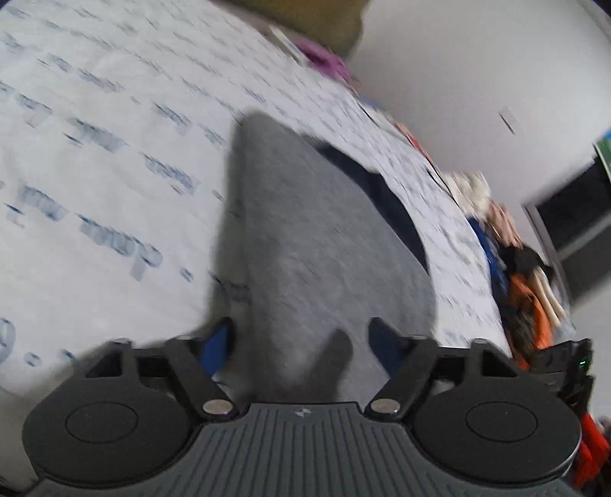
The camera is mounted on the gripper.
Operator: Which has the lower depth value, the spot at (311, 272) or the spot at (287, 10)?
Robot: the spot at (311, 272)
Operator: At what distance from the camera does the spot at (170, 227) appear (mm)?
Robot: 144 millimetres
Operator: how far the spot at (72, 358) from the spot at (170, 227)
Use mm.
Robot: 87 millimetres
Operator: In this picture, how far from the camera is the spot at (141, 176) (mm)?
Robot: 145 millimetres
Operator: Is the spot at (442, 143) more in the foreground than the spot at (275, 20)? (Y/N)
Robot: N
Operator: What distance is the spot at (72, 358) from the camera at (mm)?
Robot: 82 millimetres
